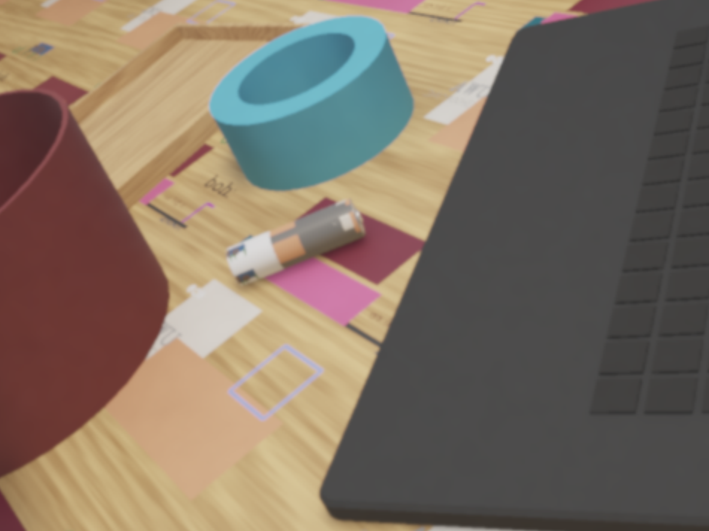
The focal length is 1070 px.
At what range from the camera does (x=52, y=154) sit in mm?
495

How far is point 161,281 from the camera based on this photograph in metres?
0.58

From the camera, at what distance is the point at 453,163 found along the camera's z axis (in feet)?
1.89

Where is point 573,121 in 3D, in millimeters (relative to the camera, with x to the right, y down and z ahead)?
(109, -71, 538)

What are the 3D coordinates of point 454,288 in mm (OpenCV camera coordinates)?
(44, 10, 471)

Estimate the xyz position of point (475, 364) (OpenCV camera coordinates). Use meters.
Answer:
(0.048, 0.039, 0.428)

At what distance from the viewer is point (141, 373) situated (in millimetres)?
535

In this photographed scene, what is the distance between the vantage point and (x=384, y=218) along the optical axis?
55.9cm

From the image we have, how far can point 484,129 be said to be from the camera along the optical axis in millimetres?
566

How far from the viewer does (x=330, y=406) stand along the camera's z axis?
0.46m

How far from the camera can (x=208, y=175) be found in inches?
26.68

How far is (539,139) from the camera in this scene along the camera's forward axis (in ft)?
1.76
